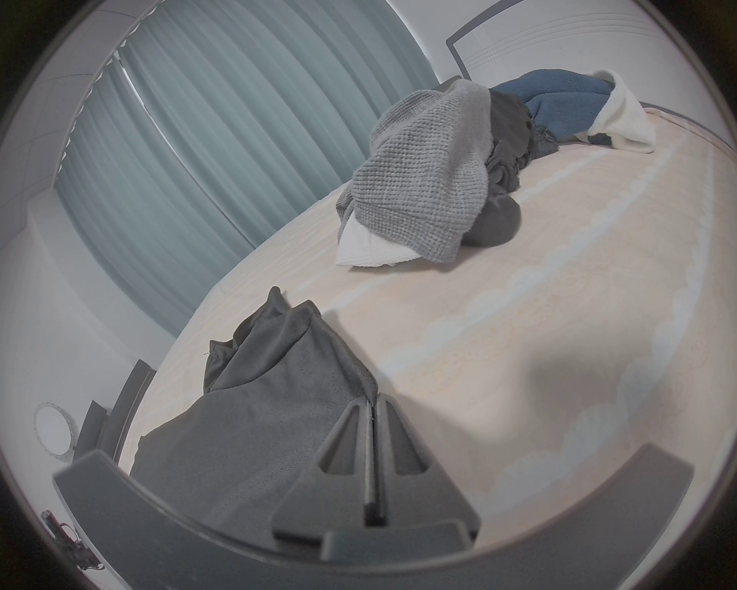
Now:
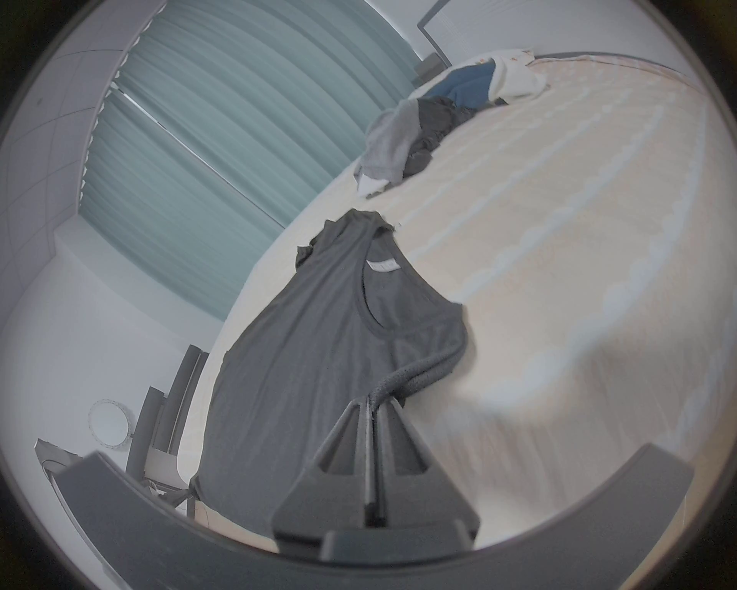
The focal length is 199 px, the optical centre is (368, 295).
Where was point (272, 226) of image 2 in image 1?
[243, 245]
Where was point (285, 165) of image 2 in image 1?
[267, 177]
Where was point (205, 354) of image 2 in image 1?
[153, 371]
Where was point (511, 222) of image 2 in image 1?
out of view
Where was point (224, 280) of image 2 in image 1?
[185, 295]
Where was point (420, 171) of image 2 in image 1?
[502, 241]
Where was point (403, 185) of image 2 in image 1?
[457, 274]
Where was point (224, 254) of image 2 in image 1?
[187, 266]
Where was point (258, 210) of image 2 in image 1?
[230, 224]
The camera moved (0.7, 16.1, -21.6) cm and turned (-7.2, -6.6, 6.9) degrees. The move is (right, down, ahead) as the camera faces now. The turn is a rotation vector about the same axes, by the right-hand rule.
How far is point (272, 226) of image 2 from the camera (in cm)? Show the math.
Match in image 1: (243, 245)
Lens distortion: too large to triangulate
Estimated depth ≈ 161.8 cm
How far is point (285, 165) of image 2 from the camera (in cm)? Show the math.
Match in image 1: (267, 177)
Lens distortion: too large to triangulate
Estimated depth ≈ 129.7 cm
